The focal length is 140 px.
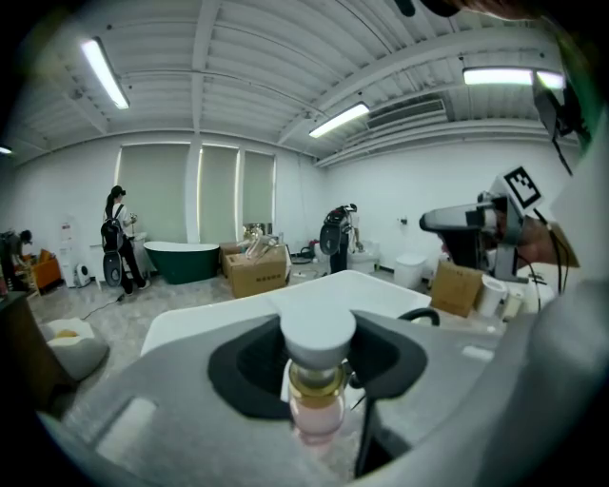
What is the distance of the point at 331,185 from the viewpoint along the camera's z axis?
157.21 inches

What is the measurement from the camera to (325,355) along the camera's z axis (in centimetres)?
7.4

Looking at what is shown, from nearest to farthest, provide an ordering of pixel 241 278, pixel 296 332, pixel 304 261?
pixel 296 332
pixel 241 278
pixel 304 261

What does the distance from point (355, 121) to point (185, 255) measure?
3811mm

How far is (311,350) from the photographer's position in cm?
7.3

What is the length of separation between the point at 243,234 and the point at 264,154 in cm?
196.5

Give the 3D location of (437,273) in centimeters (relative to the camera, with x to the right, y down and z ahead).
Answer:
(166.0, 44.2, 150.2)

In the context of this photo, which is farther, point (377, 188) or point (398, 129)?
point (377, 188)

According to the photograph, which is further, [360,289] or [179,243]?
[179,243]

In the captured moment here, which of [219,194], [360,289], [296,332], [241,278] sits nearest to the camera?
[296,332]

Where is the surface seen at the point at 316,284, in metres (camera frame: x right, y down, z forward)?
(0.045, 0.334, 1.038)

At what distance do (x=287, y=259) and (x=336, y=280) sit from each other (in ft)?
3.472

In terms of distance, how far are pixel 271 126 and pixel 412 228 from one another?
11.597 feet

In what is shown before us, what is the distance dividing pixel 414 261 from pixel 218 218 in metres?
3.811

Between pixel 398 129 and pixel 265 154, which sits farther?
pixel 265 154

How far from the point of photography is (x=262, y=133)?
2660mm

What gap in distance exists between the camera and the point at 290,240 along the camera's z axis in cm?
375.4

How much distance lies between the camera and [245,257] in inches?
77.72

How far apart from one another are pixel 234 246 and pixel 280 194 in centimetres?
179.3

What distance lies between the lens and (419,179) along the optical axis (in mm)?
2205

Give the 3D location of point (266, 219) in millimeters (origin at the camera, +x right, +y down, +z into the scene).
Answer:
(-1051, -502, 3387)

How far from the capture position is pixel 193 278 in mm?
1965

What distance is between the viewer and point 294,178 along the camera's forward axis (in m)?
3.564
